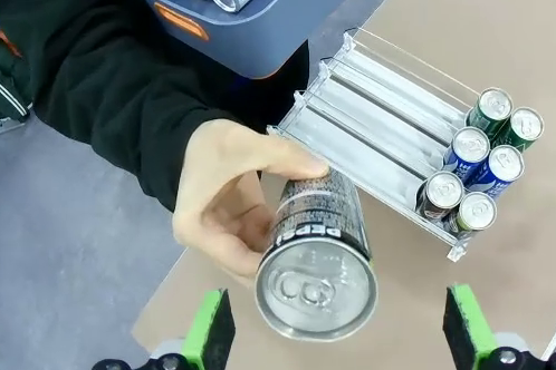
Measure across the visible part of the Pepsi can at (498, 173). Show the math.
Actual size ≈ 4.6 cm
Edges: (483, 162), (510, 183)
Apparent size = √((510 - 483)² + (183 - 162)²) = 34 px
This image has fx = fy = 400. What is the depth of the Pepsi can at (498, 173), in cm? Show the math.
Depth = focal length × actual size / apparent size = 400 × 4.6 / 34 = 54.1 cm
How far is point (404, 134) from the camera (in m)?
0.678
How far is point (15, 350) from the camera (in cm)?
137.6
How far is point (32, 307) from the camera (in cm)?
145.1
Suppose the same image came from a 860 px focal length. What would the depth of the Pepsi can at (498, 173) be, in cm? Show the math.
Depth = focal length × actual size / apparent size = 860 × 4.6 / 34 = 116.4 cm
